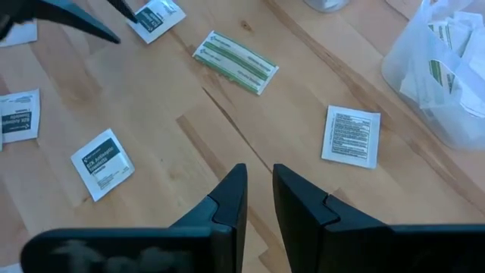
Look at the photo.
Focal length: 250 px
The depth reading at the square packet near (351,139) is 241 mm.
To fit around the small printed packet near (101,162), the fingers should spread 49 mm.
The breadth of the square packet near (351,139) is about 52 mm.
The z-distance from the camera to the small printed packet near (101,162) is 248 mm.
